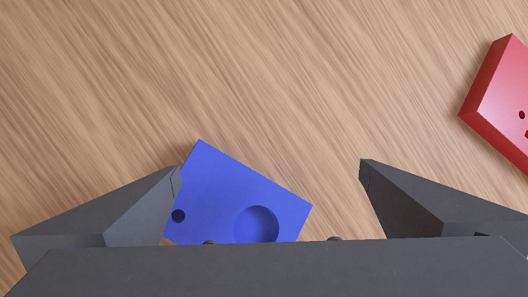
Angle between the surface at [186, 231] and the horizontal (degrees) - 0 degrees
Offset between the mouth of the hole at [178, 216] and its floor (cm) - 0.8cm
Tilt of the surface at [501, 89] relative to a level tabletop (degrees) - 0 degrees
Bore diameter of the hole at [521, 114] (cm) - 0.8cm
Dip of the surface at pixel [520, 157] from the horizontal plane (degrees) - 89 degrees
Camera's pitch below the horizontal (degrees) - 73 degrees
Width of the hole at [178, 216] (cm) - 0.8cm
